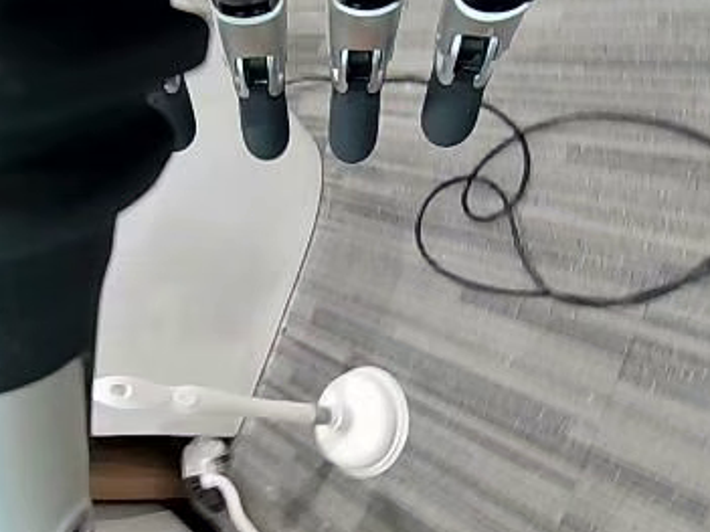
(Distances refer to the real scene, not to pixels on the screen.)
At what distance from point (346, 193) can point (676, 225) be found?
1.449ft

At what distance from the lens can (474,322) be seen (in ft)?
2.563

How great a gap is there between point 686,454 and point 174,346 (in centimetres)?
55.2

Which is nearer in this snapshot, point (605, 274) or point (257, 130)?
point (257, 130)

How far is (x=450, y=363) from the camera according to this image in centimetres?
78.7

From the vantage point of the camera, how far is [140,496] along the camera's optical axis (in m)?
0.865

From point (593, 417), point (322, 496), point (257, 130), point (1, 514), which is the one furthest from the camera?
point (322, 496)

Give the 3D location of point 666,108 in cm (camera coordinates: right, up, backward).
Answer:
(31.5, 16.0, -70.5)

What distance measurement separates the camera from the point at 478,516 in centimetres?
71.3

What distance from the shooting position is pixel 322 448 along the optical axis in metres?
0.862

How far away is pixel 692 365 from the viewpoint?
632 mm

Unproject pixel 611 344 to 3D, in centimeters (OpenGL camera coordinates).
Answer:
(25.9, -8.2, -68.0)

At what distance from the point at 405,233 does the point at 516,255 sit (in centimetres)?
16.4

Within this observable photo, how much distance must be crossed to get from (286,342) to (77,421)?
86.0cm

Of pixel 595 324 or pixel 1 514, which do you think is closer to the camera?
pixel 1 514

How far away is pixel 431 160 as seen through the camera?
0.878 meters

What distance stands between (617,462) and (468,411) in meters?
0.166

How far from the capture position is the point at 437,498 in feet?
2.461

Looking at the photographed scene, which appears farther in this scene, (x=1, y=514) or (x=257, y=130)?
(x=257, y=130)

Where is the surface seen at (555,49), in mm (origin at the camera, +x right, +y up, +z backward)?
(232, 254, -802)

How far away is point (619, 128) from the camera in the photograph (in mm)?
729

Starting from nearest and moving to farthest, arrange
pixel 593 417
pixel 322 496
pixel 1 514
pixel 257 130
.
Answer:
pixel 1 514 < pixel 257 130 < pixel 593 417 < pixel 322 496

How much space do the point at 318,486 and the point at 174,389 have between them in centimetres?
27.6
